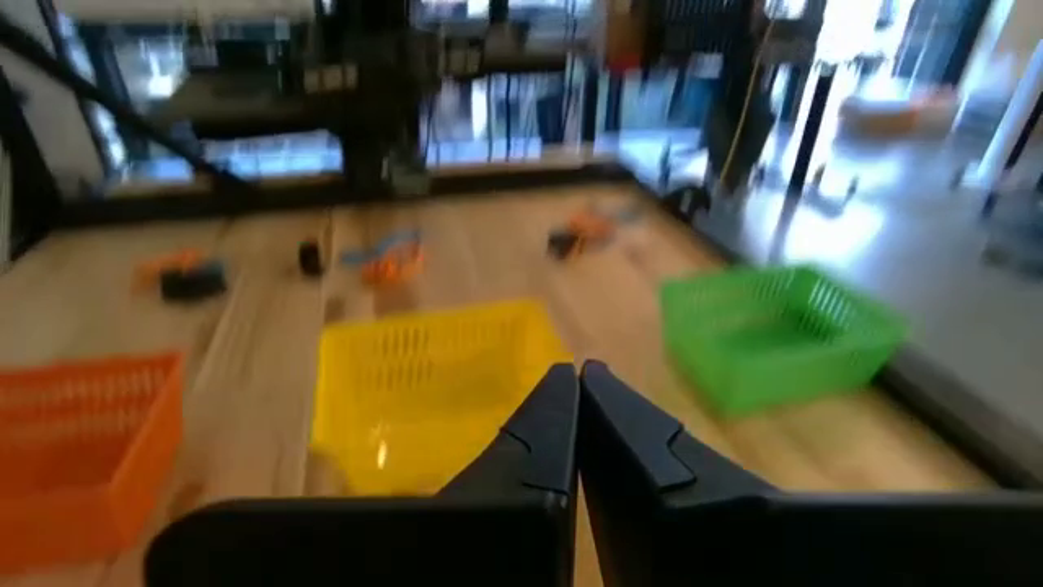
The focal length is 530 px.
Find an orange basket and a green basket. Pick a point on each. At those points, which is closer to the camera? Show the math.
Orange basket: at (88, 413), depth ≈ 33.2 cm
Green basket: at (779, 339), depth ≈ 44.4 cm
Comparison: 33.2 < 44.4
Closer to the camera: orange basket
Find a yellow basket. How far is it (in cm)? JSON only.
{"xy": [429, 375], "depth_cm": 38.7}
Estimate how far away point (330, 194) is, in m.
0.692
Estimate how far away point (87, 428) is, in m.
0.334
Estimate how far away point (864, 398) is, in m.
0.387
